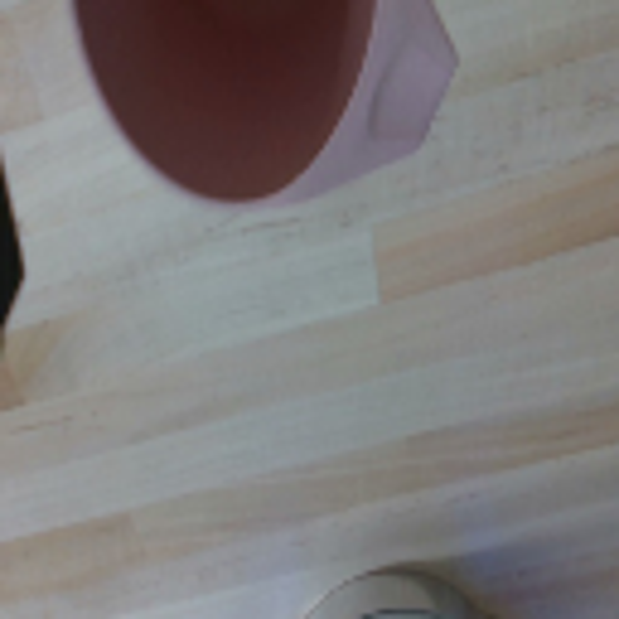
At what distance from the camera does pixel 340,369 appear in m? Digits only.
0.319
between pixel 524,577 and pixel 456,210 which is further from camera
pixel 524,577
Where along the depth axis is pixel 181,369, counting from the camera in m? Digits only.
0.318
